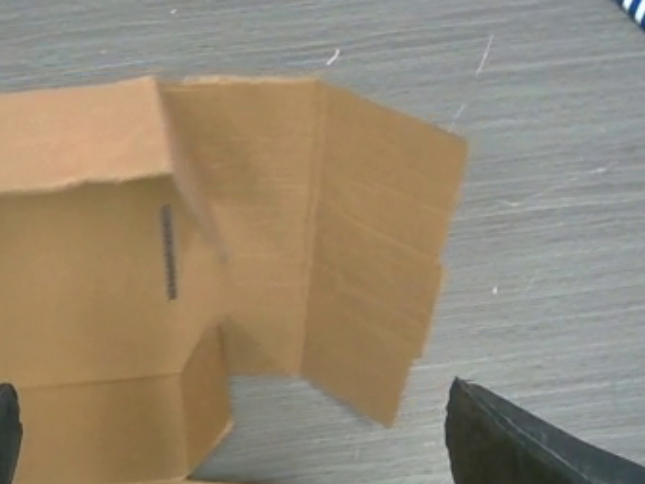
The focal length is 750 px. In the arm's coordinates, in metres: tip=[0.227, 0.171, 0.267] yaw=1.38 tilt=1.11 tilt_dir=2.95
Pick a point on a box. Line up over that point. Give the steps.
Box: pixel (260, 260)
Going straight down, the gripper lands at: (235, 453)
Offset right in the picture ≈ 0.012 m
Offset up in the picture ≈ 0.078 m
Picture right, in the arm's axes = (cos(yaw), sin(yaw)) = (cos(1.38), sin(1.38)) = (0.190, 0.982)
Picture up, in the arm's axes = (-sin(yaw), cos(yaw)) = (-0.982, 0.190)
Move = offset right × picture right + offset up × picture up = 0.012 × (0.190, 0.982) + 0.078 × (-0.982, 0.190) = (-0.074, 0.027) m
Goal = tip + move = (0.227, 0.171) + (-0.074, 0.027) = (0.153, 0.198) m
Length of the move = √((-0.074)² + 0.027²) = 0.079 m
Lined up already (within 0.02 m)? 0.079 ≥ 0.02, so no
